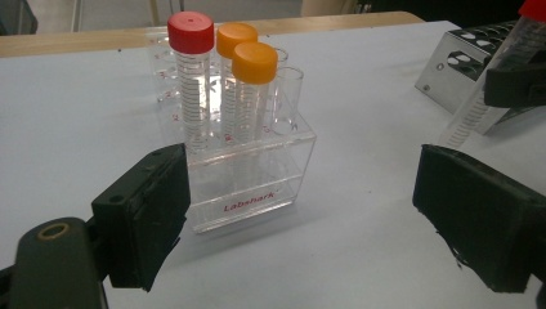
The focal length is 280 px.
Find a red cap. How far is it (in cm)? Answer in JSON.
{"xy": [189, 26], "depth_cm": 12.3}
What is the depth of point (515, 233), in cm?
6.4
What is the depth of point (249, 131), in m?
0.157
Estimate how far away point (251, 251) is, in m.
0.187
